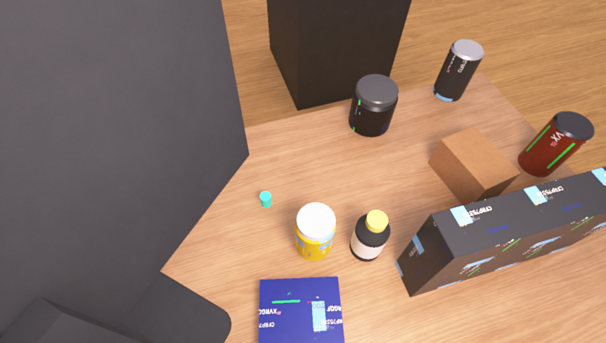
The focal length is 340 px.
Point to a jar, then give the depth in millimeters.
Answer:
(373, 105), 637 millimeters

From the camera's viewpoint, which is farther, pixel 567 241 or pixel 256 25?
pixel 256 25

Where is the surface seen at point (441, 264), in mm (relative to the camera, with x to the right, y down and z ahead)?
(169, 113, 418)

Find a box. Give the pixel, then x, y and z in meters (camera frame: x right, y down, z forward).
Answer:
(503, 231), at (0.237, 0.071, 0.405)

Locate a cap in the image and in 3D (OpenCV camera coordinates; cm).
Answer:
[266,199], at (-6.4, 4.9, 59.7)

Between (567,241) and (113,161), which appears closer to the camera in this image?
(113,161)

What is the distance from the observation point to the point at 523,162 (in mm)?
667

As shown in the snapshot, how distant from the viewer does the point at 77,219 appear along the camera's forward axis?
0.264 metres

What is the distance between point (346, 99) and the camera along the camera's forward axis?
1888 mm

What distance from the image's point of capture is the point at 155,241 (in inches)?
14.74

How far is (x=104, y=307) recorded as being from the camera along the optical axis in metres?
0.341

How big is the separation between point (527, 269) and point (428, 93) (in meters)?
0.419

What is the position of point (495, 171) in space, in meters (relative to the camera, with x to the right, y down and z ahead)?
(0.327, -0.001, 0.582)

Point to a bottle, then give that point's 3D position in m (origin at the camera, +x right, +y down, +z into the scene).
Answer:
(369, 236), at (0.098, 0.095, 0.501)

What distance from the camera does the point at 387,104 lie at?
63.8 centimetres

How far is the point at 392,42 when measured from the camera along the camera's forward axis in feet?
5.444

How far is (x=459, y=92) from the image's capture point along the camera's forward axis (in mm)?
750

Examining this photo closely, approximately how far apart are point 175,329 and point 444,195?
0.507 meters

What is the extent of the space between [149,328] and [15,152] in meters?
0.381

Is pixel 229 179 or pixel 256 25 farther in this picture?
pixel 256 25

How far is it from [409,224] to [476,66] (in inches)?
14.10
